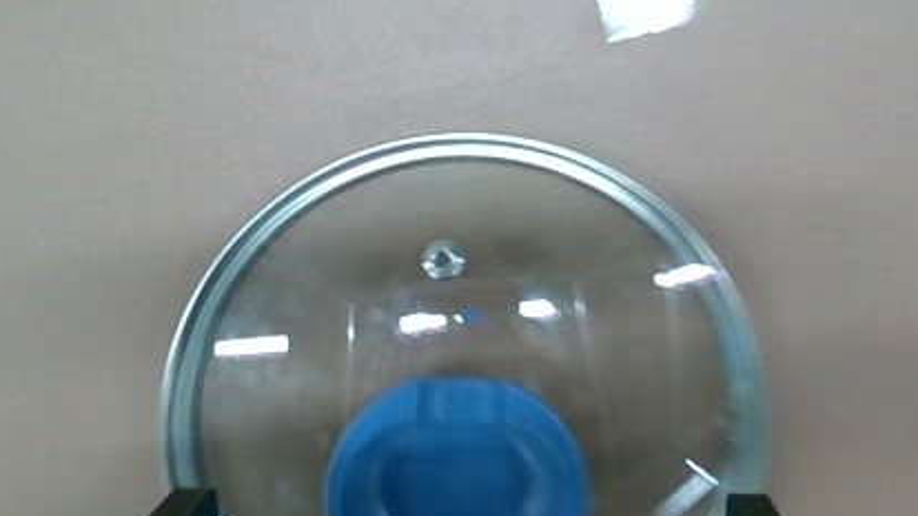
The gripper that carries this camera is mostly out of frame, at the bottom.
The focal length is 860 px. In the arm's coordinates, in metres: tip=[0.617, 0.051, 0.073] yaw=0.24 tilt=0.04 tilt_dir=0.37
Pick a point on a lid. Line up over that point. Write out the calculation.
Lid: at (466, 386)
Going straight down, the gripper lands at: (480, 438)
Offset right in the image: about -0.004 m
Offset up in the image: about 0.010 m
Image right, in the arm's axes = (cos(yaw), sin(yaw)) = (cos(0.24), sin(0.24)) = (0.971, 0.238)
Image up, in the arm's axes = (-sin(yaw), cos(yaw)) = (-0.238, 0.971)
Move = offset right * image right + offset up * image up = -0.004 * (0.971, 0.238) + 0.010 * (-0.238, 0.971) = (-0.006, 0.009) m
New position = tip + move = (0.617, 0.051) + (-0.006, 0.009) = (0.611, 0.060) m
Length of the move = sqrt((-0.006)^2 + 0.009^2) = 0.011 m
Lined up before moving (within 0.02 m)? 0.011 < 0.02, so yes
